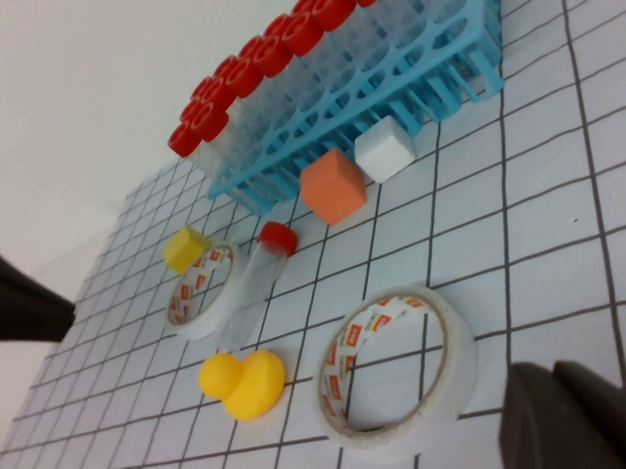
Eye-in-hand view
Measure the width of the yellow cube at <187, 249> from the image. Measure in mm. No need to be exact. 41
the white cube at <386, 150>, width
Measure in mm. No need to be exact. 43
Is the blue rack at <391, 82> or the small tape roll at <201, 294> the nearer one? blue rack
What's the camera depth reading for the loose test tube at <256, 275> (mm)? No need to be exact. 467
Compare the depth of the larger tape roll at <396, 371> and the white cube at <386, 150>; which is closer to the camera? larger tape roll
